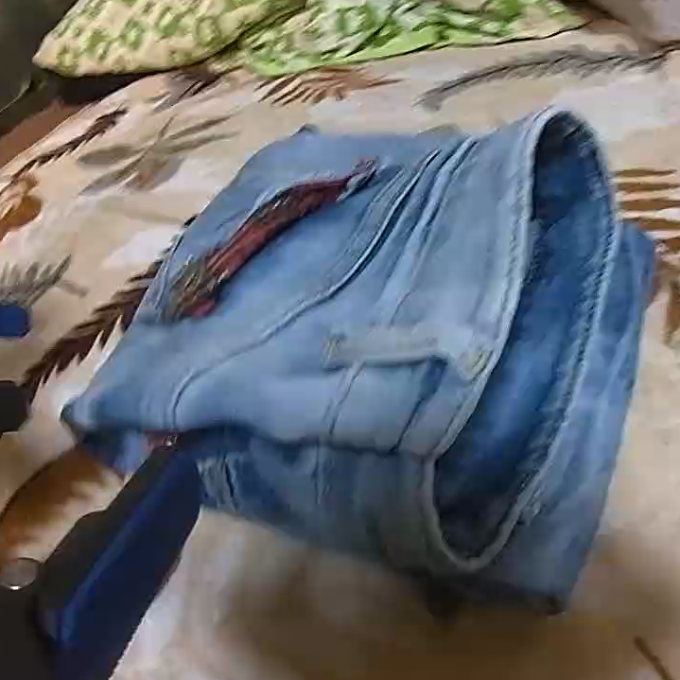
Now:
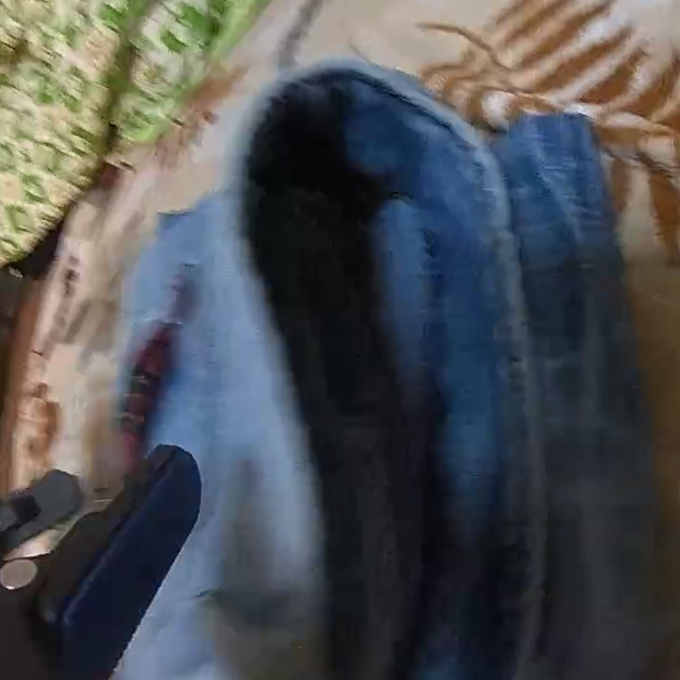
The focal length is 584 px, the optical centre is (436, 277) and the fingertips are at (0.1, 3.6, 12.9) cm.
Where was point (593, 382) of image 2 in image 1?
[620, 359]
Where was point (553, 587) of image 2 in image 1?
[562, 452]
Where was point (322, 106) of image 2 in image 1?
[559, 138]
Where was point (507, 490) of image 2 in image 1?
[553, 386]
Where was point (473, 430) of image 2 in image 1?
[533, 354]
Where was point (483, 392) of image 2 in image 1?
[551, 336]
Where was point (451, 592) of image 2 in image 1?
[482, 440]
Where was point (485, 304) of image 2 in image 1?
[580, 290]
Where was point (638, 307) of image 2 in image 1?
[643, 349]
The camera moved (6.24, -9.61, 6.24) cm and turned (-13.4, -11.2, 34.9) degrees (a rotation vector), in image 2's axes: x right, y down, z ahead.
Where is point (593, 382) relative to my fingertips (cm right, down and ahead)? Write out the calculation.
Match in image 1: (620, 359)
Lens distortion: small
Without the rotation = (620, 359) rotated by (13.4, 11.2, -34.9) degrees = (727, 61)
Shift in y = 61 − 382 = -321 px
Pixels from centre = 61 − 277 = -216 px
Depth = (focal length × move down − pixels from centre × move ahead) / shift = (584 × (-9.61) − (-216) × 6.24) / (-321) = (-5612.24 − (-1347.84)) / (-321) = -4264.4 / (-321) = 13.3 cm
Right of the camera ≈ 3.7 cm
Down from the camera ≈ 2.5 cm
From the fingertips = (right, down, depth) − fingertips = (3.7, 2.5, 13.3) − (0.1, 3.6, 12.9) = (3.6, -1.1, 0.4) cm
Between the fingers? maybe
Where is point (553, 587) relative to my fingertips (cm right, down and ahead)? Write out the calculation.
Match in image 1: (562, 452)
Lens distortion: too large to triangulate
Estimated depth ≈ 11.2 cm
Right of the camera ≈ 2.5 cm
Down from the camera ≈ 6.7 cm
From the fingertips = (right, down, depth) − fingertips = (2.5, 6.7, 11.2) − (0.1, 3.6, 12.9) = (2.4, 3.1, -1.7) cm
Between the fingers? no
